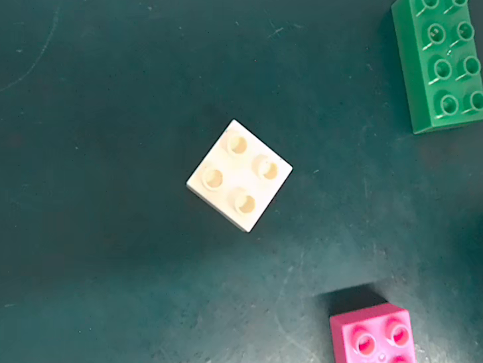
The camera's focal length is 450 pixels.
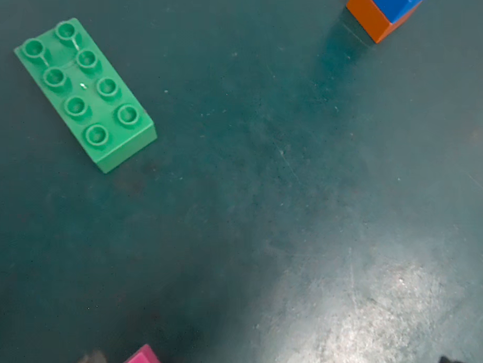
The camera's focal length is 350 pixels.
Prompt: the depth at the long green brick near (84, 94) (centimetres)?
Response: 16.9

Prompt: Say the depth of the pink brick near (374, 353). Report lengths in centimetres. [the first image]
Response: 18.3

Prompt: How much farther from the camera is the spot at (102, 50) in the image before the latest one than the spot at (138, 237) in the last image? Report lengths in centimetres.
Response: 2.7

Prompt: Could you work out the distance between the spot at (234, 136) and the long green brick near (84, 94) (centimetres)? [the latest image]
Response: 7.3

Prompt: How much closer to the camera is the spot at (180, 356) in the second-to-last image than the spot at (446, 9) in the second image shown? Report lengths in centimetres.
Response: 3.4

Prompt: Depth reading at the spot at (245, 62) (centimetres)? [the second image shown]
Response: 20.1

